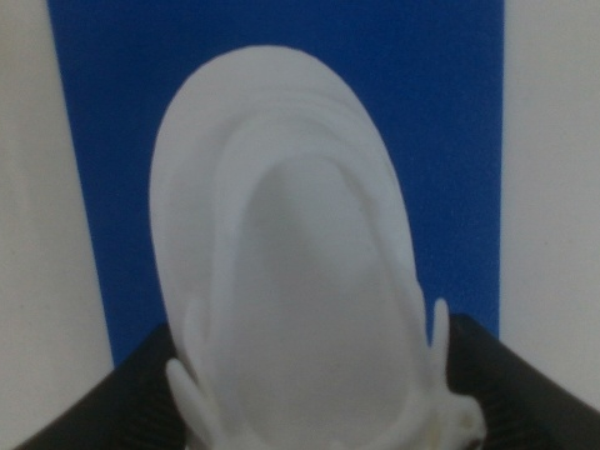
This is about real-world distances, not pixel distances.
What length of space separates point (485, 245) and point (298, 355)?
2.20 inches

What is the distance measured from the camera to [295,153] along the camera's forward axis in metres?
0.127

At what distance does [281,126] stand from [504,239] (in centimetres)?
6.4

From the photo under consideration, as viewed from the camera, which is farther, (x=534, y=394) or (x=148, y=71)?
(x=148, y=71)

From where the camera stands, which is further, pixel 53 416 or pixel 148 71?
pixel 53 416

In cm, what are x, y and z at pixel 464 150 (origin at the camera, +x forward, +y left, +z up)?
(14.0, -4.1, 1.8)

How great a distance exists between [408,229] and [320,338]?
0.119 ft

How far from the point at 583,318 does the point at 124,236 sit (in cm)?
12.3

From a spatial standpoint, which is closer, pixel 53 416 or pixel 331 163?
pixel 331 163

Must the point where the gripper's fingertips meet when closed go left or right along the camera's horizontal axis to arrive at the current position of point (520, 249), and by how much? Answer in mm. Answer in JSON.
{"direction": "right", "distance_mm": 52}

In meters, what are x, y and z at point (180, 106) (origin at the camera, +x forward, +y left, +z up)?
(0.138, 0.029, 0.029)

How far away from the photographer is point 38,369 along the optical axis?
0.160 metres

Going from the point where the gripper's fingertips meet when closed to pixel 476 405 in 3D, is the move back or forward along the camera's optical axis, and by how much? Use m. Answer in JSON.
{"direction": "back", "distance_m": 0.021}

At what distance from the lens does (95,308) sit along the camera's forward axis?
155 millimetres

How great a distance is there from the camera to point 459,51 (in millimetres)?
134

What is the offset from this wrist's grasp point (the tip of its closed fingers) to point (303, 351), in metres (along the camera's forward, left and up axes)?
(0.013, 0.004, -0.001)

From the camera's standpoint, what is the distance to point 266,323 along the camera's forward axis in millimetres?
132

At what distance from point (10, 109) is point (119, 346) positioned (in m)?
0.068

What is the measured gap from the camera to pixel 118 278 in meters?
0.153

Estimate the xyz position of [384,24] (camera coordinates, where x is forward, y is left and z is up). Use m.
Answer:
(0.134, -0.020, 0.047)

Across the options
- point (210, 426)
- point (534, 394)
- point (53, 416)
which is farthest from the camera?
point (53, 416)

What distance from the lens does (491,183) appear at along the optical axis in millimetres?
141

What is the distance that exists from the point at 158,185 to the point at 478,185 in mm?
79

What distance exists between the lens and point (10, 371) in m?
0.161

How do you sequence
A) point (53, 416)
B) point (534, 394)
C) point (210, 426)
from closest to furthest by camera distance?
point (534, 394)
point (210, 426)
point (53, 416)

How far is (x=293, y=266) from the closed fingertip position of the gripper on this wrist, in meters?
0.024

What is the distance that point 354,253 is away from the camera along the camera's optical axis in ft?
0.434
